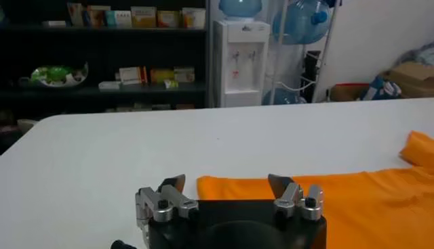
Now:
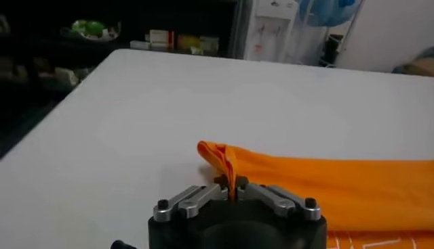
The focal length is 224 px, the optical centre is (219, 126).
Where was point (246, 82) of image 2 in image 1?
[212, 146]
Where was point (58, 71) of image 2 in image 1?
[21, 123]
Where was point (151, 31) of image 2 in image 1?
[121, 69]
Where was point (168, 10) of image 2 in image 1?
[137, 46]
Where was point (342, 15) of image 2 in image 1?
[316, 32]
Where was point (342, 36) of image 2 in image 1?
[319, 52]
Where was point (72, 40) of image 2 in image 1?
[35, 89]
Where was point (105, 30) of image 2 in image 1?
[69, 76]
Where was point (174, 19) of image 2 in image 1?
[144, 55]
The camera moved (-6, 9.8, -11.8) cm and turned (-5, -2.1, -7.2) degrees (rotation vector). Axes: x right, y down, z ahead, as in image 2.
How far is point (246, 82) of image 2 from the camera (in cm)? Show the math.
In image 1: (212, 146)
Lens distortion: small
With the camera's turn undone = (212, 146) rotated by (5, 2.1, 7.2) degrees = (219, 126)
Parallax in y = 126 − 82 = 44 px
Pixels from centre = 126 − 126 = 0 px
Depth = (focal length × move down − pixels from centre × move ahead) ÷ parallax = (224 × 9.8 − 0 × (-11.8)) ÷ 44 = (2195.2 − 0) ÷ 44 = 2195.2 ÷ 44 = 49.9 cm
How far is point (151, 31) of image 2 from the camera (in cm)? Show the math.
In image 1: (121, 69)
Lens distortion: small
With the camera's turn undone = (121, 69) rotated by (5, 2.1, 7.2) degrees = (137, 37)
Parallax in x = 137 − 151 = -14 px
Pixels from centre = 137 − 219 = -82 px
Depth = (focal length × move right − pixels from centre × move ahead) ÷ parallax = (224 × (-6) − (-82) × (-11.8)) ÷ (-14) = (-1344 − 967.6) ÷ (-14) = -2311.6 ÷ (-14) = 165.1 cm
